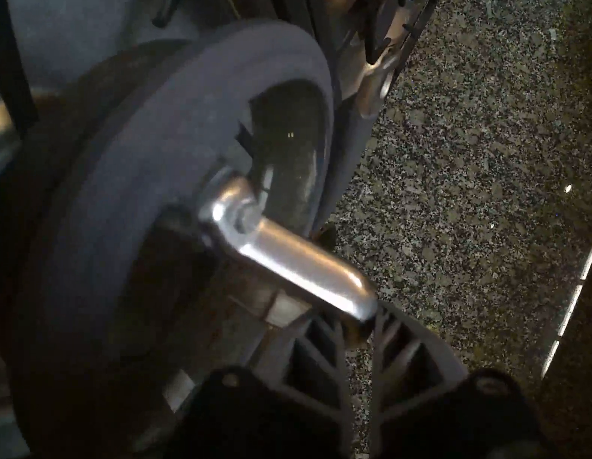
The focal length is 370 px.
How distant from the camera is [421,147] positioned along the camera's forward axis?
536 millimetres

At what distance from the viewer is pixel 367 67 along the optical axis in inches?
14.28

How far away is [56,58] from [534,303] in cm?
57.6

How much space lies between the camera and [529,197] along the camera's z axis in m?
0.492

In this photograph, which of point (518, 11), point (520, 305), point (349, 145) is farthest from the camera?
point (518, 11)

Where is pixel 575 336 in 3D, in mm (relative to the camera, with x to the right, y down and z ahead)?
(399, 162, 452)

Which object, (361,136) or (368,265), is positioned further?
(368,265)

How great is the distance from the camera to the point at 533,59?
1.696ft

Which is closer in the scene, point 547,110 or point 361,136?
point 361,136

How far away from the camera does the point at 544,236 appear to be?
48.0 centimetres

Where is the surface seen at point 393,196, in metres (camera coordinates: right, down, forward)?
(0.144, -0.049, 0.534)

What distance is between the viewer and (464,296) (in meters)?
0.494

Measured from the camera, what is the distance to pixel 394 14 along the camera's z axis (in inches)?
15.11

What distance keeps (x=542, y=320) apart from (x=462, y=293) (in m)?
0.126

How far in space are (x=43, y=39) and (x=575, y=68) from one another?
2.305 feet

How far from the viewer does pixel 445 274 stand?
504 millimetres

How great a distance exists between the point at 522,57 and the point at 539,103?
0.087 m

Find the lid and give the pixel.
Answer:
[176,173]
